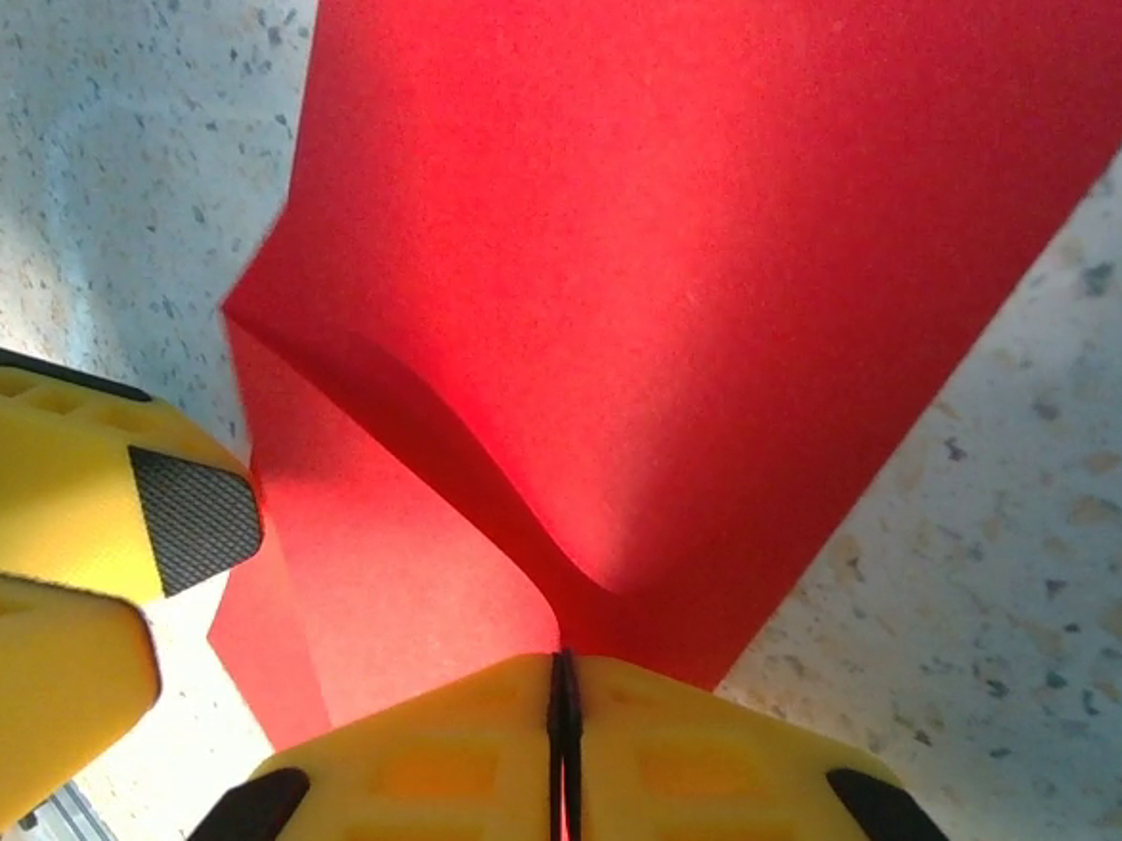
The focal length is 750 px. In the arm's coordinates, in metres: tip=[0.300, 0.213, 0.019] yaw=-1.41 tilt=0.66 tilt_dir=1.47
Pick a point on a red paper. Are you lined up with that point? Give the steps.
Red paper: at (650, 232)
Spot straight below the gripper: (613, 648)
Error right in the image ≈ 0.005 m
Error up in the image ≈ 0.055 m
Image right, in the arm's axes = (cos(yaw), sin(yaw)) = (cos(-1.41), sin(-1.41)) = (0.160, -0.987)
Image up, in the arm's axes = (-sin(yaw), cos(yaw)) = (0.987, 0.160)
Move = error right × image right + error up × image up = 0.005 × (0.160, -0.987) + 0.055 × (0.987, 0.160) = (0.055, 0.004) m
Goal = tip + move = (0.300, 0.213) + (0.055, 0.004) = (0.355, 0.217) m
Distance to move = √(0.055² + 0.004²) = 0.055 m
Lined up (within 0.02 m)? 0.055 ≥ 0.02, so no
